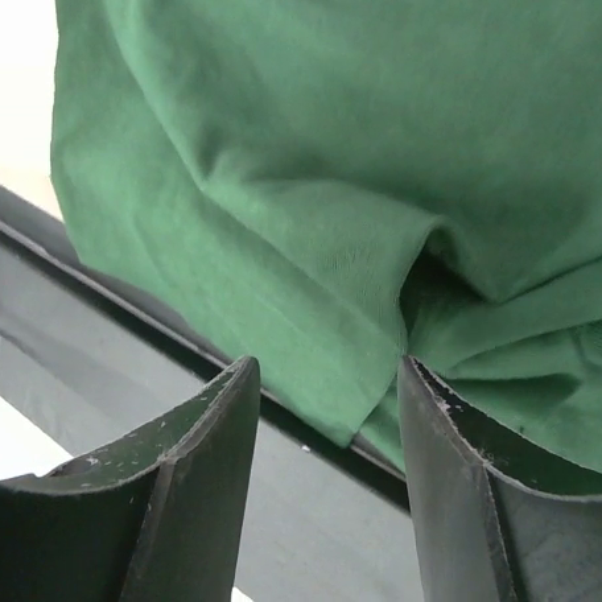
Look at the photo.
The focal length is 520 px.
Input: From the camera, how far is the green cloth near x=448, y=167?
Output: About 0.184 m.
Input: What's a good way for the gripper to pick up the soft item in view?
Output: Pinch a raised fold and lift gently.
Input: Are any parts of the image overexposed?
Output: Yes, the white areas at the left.
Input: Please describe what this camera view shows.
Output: A piece of green fabric with loose folds fills most of the view. Its lower left edge lies over a grey surface with a dark diagonal strip, and there are bright white areas at the left. Two dark gripper fingers reach in from the bottom.
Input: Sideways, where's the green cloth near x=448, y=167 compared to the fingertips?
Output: 0.042 m right to line up with the green cloth near x=448, y=167.
